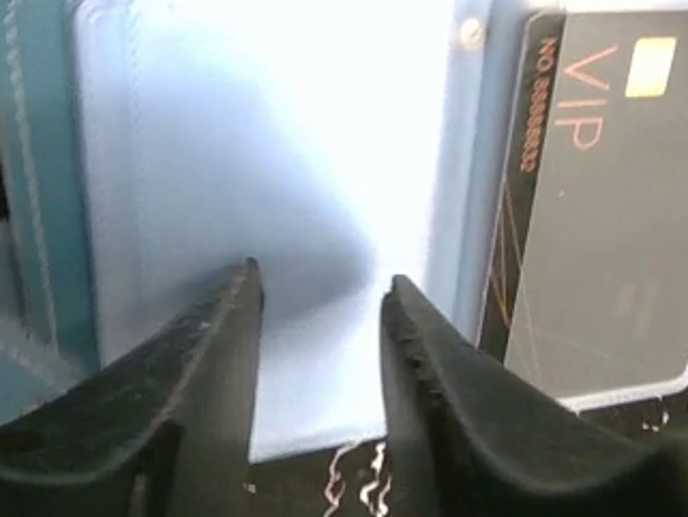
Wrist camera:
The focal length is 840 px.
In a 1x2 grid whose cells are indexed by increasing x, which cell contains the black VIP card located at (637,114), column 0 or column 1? column 1
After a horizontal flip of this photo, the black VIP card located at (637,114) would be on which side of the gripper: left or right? left
